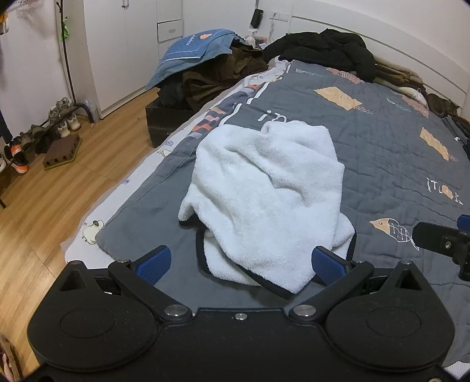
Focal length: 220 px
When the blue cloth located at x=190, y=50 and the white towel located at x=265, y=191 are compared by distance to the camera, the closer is the white towel.
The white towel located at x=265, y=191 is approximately twenty-five centimetres in width.
